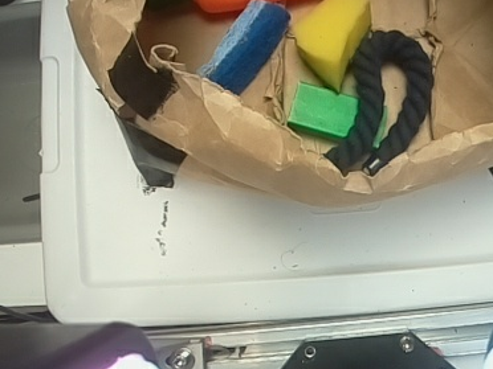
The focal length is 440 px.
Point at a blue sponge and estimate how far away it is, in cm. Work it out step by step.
Location: (247, 45)
Endpoints: (228, 31), (267, 60)
Apparent size = √((267 − 228)² + (60 − 31)²) = 49 px
True size ≈ 3.0 cm
Distance = focal length × true size ÷ apparent size = 440 × 3.0 ÷ 49 = 26.9 cm
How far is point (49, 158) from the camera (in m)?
0.299
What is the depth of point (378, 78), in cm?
27.1
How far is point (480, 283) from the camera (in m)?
0.279
